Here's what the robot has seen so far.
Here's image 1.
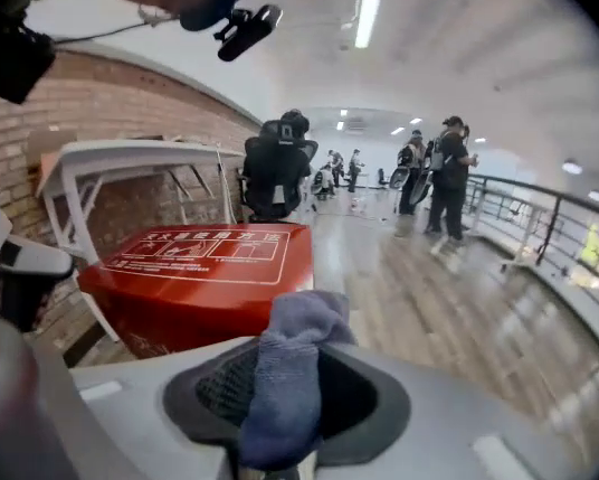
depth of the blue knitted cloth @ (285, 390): 73 millimeters
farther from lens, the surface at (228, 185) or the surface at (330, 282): the surface at (228, 185)
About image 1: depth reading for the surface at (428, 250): 1546 millimeters
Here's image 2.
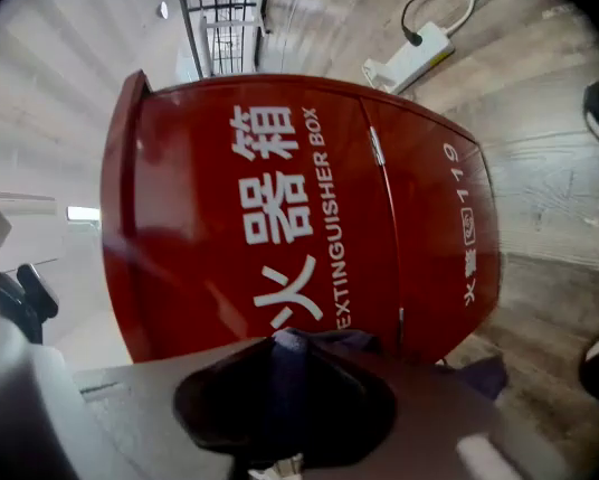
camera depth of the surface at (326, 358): 73 millimeters
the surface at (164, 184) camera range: 88 millimeters
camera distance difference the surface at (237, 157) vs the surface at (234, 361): 36 millimeters
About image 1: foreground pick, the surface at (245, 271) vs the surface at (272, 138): the surface at (245, 271)
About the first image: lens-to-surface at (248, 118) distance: 2047 millimeters
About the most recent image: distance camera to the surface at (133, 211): 79 millimeters
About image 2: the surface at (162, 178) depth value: 87 millimeters
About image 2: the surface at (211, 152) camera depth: 97 millimeters
